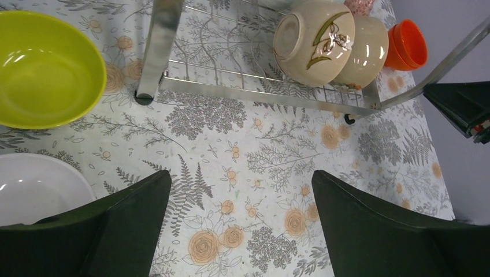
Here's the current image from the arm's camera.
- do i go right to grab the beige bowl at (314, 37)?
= Yes.
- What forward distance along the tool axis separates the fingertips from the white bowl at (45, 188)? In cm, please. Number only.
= 3.7
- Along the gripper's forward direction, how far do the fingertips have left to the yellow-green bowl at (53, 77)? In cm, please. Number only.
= 13.9
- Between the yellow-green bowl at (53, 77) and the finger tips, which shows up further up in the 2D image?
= The yellow-green bowl at (53, 77).
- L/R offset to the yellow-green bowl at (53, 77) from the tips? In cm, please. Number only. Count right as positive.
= -20.4
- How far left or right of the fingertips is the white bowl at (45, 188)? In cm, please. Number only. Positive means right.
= -19.5
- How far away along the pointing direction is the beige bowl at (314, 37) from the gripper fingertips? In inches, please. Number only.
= 8.2
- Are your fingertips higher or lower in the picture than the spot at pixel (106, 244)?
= Higher.
